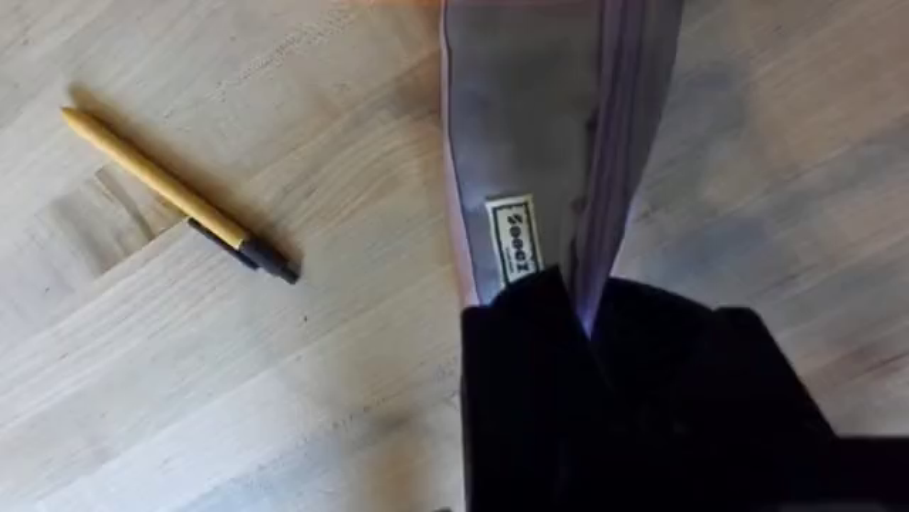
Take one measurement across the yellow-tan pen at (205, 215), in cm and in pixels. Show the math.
Physical size ≈ 14.7 cm
Edges: (61, 111), (295, 280)
Size in the image = √((295 - 61)² + (280 - 111)²) = 289 px
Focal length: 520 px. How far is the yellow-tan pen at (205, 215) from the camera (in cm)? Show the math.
Distance = focal length · physical size / size in the image = 520 · 14.7 / 289 = 26.4 cm
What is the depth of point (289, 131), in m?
0.265
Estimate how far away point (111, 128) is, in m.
0.273
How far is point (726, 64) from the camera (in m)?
0.243
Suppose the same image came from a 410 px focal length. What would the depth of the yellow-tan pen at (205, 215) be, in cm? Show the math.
Distance = focal length · physical size / size in the image = 410 · 14.7 / 289 = 20.9 cm
